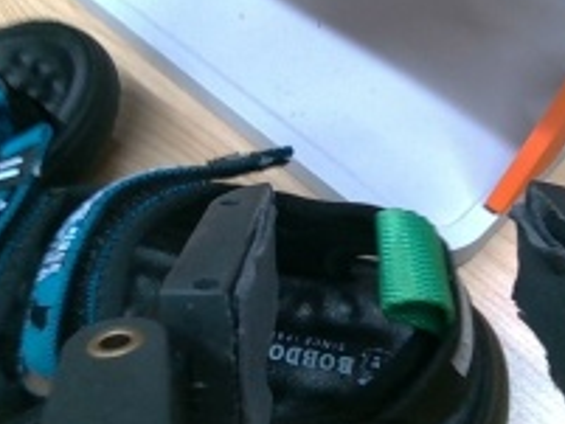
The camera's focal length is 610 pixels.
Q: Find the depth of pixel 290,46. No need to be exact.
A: 0.26 metres
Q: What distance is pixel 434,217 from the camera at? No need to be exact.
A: 0.21 metres
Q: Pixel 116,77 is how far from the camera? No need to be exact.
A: 0.23 metres
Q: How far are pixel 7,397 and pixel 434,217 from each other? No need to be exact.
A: 0.14 metres
